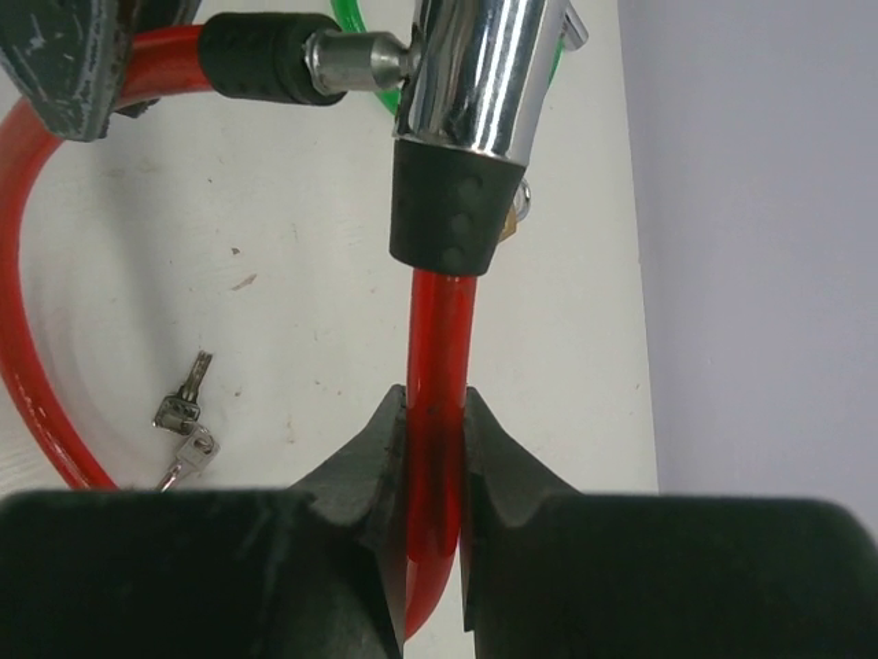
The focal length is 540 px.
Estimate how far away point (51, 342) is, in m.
0.215
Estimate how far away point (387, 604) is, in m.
0.070
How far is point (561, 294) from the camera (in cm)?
49.1
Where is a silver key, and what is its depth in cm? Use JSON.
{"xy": [179, 411], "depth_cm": 25.1}
